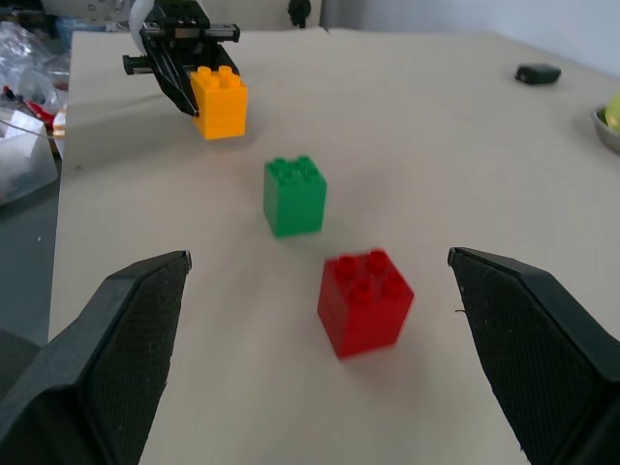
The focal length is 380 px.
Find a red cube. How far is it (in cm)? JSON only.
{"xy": [366, 297], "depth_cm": 16.3}
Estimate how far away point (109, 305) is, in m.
0.067
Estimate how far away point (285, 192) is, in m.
0.228
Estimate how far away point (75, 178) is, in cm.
28.0
